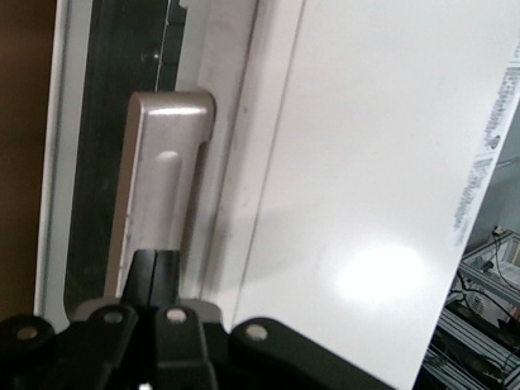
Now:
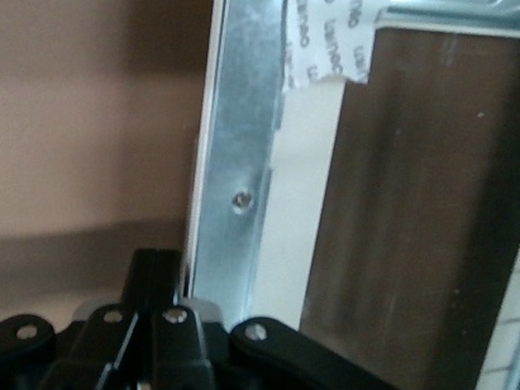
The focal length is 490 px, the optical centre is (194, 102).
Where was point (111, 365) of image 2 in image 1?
on the gripper
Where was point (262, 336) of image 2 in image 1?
on the gripper
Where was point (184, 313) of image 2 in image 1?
on the gripper
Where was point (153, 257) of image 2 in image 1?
on the gripper
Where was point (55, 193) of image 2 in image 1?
out of view
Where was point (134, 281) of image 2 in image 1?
on the gripper
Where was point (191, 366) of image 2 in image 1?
on the gripper
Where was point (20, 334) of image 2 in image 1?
on the gripper
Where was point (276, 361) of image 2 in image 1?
on the gripper
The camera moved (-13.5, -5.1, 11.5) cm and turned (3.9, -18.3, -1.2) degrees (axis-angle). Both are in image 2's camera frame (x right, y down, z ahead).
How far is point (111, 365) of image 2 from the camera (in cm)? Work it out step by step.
Match in image 1: it moves with the camera, so can't triangulate
Depth by eye ≈ 9.2 cm
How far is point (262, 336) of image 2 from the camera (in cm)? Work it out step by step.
Match in image 1: it moves with the camera, so can't triangulate
Depth by eye ≈ 9.9 cm
